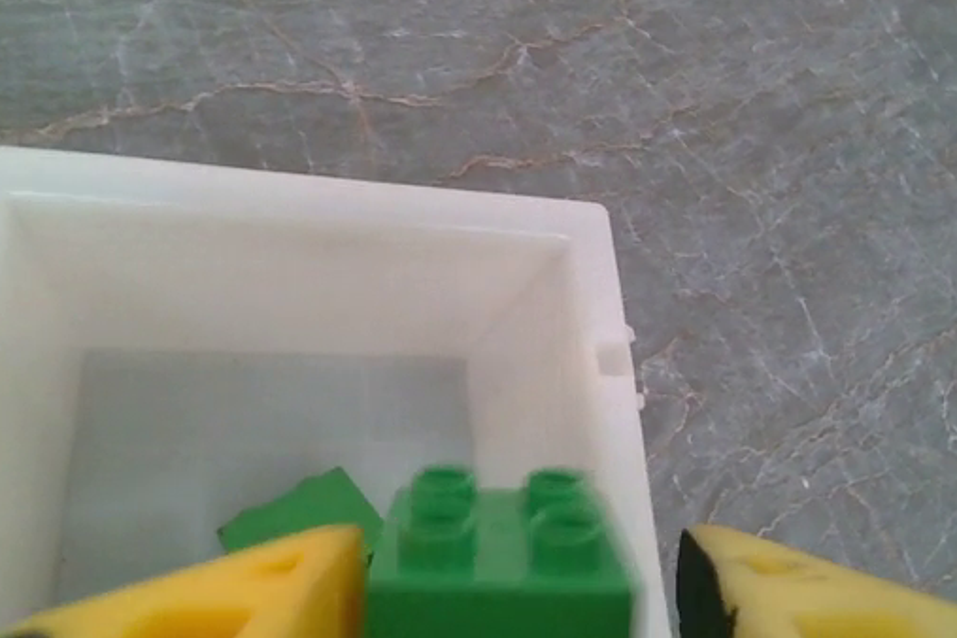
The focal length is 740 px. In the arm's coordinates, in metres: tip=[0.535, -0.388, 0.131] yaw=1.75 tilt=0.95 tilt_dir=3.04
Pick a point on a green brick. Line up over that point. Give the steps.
Green brick: at (501, 603)
Where the gripper would land: (515, 567)
Offset right in the image: about -0.006 m
Offset up in the image: about -0.005 m
Image right, in the arm's axes = (cos(yaw), sin(yaw)) = (cos(1.75), sin(1.75)) = (-0.178, 0.984)
Image up, in the arm's axes = (-sin(yaw), cos(yaw)) = (-0.984, -0.178)
Move = offset right * image right + offset up * image up = -0.006 * (-0.178, 0.984) + (-0.005) * (-0.984, -0.178) = (0.006, -0.005) m
Goal = tip + move = (0.535, -0.388) + (0.006, -0.005) = (0.541, -0.393) m
Distance to move = sqrt(0.006^2 + (-0.005)^2) = 0.008 m
Lined up before moving (within 0.02 m)? 0.008 < 0.02, so yes
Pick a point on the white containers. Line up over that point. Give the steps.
White containers: at (289, 197)
Where the gripper would land: (515, 567)
Offset right in the image: about -0.033 m
Offset up in the image: about 0.065 m
Image right, in the arm's axes = (cos(yaw), sin(yaw)) = (cos(1.75), sin(1.75)) = (-0.178, 0.984)
Image up, in the arm's axes = (-sin(yaw), cos(yaw)) = (-0.984, -0.178)
Move = offset right * image right + offset up * image up = -0.033 * (-0.178, 0.984) + 0.065 * (-0.984, -0.178) = (-0.058, -0.044) m
Goal = tip + move = (0.535, -0.388) + (-0.058, -0.044) = (0.477, -0.432) m
Distance to move = sqrt((-0.058)^2 + (-0.044)^2) = 0.073 m
Lined up before moving (within 0.02 m)? 0.073 >= 0.02, so no
